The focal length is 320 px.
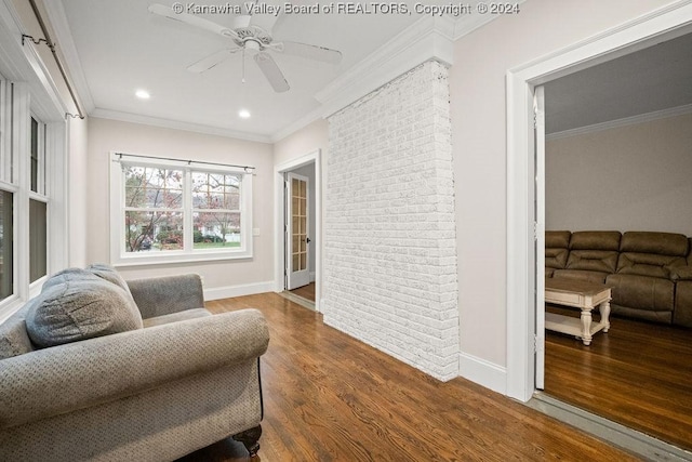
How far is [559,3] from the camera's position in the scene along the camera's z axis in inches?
75.0

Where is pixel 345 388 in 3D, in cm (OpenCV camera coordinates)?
(0, 112, 226)

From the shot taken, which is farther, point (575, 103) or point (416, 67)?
point (575, 103)

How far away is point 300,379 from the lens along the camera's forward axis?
2416mm

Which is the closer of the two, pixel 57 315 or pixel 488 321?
pixel 57 315

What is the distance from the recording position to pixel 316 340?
3.23m

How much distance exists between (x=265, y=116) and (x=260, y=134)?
949 mm

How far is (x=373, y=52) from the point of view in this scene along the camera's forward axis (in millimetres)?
2818

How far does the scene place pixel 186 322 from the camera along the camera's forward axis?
4.66 ft

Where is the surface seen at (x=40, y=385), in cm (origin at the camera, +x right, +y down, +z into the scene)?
(-101, 51, 105)

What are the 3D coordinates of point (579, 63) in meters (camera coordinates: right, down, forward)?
(1.34, -0.96, 1.83)

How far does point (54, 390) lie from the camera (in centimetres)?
108

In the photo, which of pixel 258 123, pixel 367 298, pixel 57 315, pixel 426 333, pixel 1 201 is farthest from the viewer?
pixel 258 123

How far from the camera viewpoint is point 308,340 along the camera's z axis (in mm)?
3236

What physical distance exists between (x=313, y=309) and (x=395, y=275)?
1.94 meters

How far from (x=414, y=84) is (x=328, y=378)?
2.43 metres

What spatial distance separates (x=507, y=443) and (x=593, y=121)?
4.77m

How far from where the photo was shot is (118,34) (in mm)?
2539

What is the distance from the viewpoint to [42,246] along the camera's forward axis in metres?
2.60

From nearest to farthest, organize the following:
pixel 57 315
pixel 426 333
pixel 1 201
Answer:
pixel 57 315, pixel 1 201, pixel 426 333

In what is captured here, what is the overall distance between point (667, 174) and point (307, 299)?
5.15 meters

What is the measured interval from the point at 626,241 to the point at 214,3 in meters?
5.32

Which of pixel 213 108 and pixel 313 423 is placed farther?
pixel 213 108
